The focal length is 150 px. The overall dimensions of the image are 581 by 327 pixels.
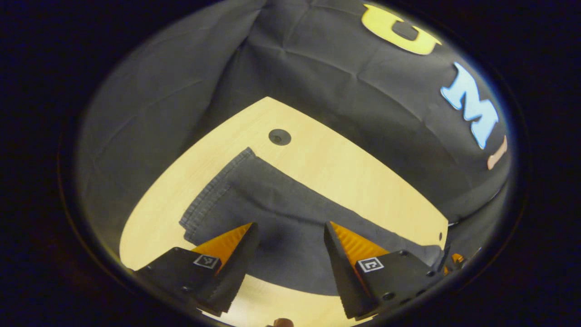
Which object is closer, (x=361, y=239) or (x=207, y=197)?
(x=361, y=239)

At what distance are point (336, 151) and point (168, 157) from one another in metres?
0.87

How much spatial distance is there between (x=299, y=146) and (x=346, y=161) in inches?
5.56

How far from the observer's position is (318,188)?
12.35 inches

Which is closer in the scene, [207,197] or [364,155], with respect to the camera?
[207,197]

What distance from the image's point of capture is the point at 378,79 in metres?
0.37

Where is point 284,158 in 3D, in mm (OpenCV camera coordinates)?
(-14, -17, 340)

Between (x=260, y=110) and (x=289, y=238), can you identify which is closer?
(x=289, y=238)

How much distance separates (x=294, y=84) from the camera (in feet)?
1.91

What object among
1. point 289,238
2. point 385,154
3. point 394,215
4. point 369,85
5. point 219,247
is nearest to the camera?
point 219,247

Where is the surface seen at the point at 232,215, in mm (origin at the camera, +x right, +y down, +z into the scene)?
(-106, 104, 232)

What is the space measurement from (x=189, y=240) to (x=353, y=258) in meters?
0.26

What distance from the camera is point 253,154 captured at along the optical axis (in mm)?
318

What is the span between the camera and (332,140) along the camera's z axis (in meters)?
0.42

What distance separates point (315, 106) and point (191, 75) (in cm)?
64.6

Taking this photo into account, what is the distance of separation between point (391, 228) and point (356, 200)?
0.509ft

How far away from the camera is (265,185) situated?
11.25 inches

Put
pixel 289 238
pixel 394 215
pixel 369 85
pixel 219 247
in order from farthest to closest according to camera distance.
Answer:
pixel 369 85 → pixel 394 215 → pixel 289 238 → pixel 219 247

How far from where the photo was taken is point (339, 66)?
42.0 cm

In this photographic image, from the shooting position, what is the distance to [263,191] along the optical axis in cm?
27.7

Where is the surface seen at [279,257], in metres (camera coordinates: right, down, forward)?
(-0.019, 0.185, 0.205)

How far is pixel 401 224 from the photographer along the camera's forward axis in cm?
30.1

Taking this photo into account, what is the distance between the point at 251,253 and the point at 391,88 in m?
0.65
